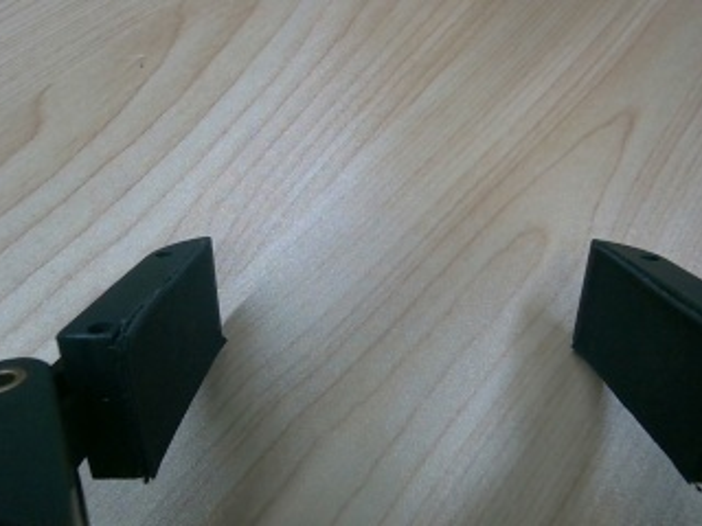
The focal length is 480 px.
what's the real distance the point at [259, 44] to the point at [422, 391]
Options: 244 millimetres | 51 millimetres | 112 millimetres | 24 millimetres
112 millimetres
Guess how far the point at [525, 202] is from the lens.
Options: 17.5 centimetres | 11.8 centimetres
11.8 centimetres
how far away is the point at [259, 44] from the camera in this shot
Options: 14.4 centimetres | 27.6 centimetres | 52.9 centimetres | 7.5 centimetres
14.4 centimetres
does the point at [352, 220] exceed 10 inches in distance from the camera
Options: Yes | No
No
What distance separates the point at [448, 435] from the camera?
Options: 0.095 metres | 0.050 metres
0.095 metres
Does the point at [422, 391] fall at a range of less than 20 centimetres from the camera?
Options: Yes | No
Yes
